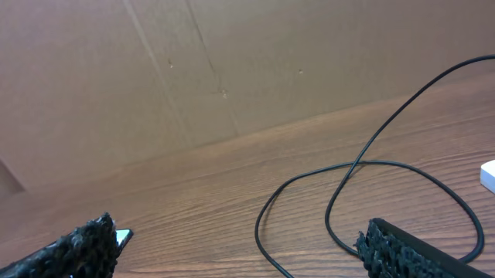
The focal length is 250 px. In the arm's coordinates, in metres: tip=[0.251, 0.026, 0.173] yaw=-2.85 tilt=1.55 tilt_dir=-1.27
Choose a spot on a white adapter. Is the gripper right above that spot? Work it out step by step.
White adapter: at (487, 176)
Going straight down, the gripper lands: below the picture
Gap right in the picture ≈ 0.227 m
Gap up in the picture ≈ 0.164 m
Picture right, in the arm's axes = (cos(yaw), sin(yaw)) = (cos(-2.85), sin(-2.85)) = (-0.958, -0.287)
Picture up, in the arm's axes = (-sin(yaw), cos(yaw)) = (0.287, -0.958)
Move = gap right · picture right + gap up · picture up = 0.227 · (-0.958, -0.287) + 0.164 · (0.287, -0.958) = (-0.170, -0.222) m
Goal = tip + move = (0.251, 0.026) + (-0.170, -0.222) = (0.081, -0.196) m
Distance to move = √((-0.170)² + (-0.222)²) = 0.280 m
Lined up (within 0.02 m)? 0.280 ≥ 0.02, so no
